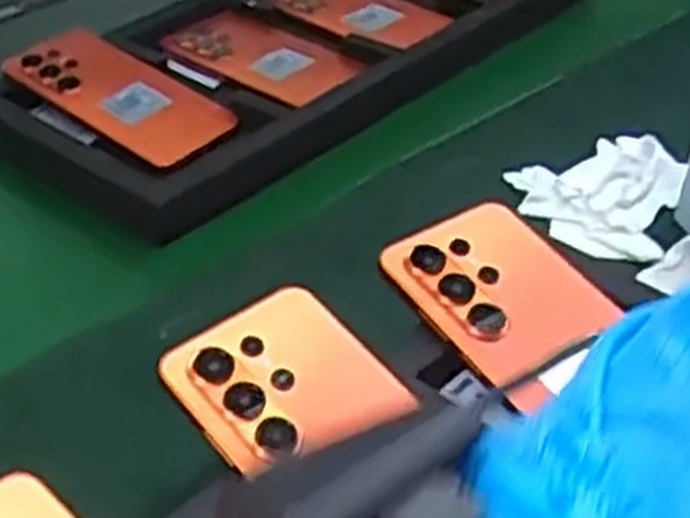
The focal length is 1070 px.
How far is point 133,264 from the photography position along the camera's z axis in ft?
2.06

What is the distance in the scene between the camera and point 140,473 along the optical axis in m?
0.47

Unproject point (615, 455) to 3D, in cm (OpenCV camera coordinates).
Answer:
(7.2, 5.3, 29.1)

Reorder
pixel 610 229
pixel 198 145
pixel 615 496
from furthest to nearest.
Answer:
pixel 198 145 → pixel 610 229 → pixel 615 496

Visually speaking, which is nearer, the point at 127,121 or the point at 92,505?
the point at 92,505

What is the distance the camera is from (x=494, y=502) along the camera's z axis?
0.27 m

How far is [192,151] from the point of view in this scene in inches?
26.89

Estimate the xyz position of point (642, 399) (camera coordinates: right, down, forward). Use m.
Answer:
(0.084, 0.040, 0.306)

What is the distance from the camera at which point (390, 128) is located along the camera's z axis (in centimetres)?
69.8

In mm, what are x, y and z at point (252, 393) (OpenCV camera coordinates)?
(-36, 52, 414)

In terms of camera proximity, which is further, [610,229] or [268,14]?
[268,14]

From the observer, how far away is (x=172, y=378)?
41.6 cm

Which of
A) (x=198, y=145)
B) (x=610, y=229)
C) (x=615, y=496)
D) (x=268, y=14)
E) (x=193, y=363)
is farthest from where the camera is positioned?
(x=268, y=14)

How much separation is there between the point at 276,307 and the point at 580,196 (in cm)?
25.2

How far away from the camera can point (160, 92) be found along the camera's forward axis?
71.5 cm

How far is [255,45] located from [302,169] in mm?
168

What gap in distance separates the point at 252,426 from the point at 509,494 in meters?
0.15

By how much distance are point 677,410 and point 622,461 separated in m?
0.03

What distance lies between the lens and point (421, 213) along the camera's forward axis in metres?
0.65

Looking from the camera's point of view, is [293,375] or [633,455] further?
[293,375]

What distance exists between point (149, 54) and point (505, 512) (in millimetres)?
557

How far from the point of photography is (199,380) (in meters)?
0.42

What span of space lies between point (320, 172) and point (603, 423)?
0.39 m
